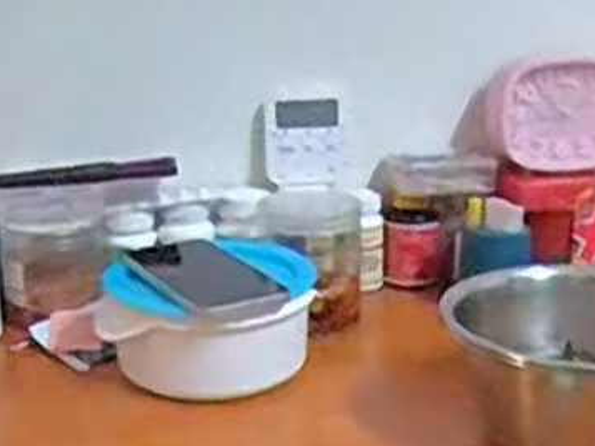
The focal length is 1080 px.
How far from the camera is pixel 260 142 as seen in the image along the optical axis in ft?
3.159

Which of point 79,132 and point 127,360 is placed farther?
point 79,132

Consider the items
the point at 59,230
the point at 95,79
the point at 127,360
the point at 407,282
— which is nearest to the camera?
the point at 127,360

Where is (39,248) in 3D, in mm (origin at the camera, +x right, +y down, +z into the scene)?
(-216, 21, 896)

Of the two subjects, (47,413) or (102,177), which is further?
(102,177)

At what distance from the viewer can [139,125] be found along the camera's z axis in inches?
45.84

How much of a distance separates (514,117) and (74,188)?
0.387 meters

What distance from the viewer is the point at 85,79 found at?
1.096m

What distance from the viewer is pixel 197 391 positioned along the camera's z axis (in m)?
0.778

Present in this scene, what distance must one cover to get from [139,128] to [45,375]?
1.333ft

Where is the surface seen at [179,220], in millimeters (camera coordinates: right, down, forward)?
(-104, -2, 947)

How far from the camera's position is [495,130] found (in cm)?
96.8

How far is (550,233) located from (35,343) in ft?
1.474

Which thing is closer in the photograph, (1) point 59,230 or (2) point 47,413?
(2) point 47,413

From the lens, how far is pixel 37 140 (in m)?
1.076

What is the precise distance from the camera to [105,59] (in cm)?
109.8

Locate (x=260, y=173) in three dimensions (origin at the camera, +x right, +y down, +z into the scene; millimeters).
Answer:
(-33, -44, 966)

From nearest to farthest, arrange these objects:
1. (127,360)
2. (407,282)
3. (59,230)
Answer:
(127,360)
(59,230)
(407,282)

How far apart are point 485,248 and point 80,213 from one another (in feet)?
1.115

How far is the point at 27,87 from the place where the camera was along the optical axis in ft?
3.405

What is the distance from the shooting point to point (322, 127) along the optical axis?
0.974 meters

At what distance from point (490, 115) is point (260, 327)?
1.108ft

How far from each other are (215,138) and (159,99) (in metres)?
0.089
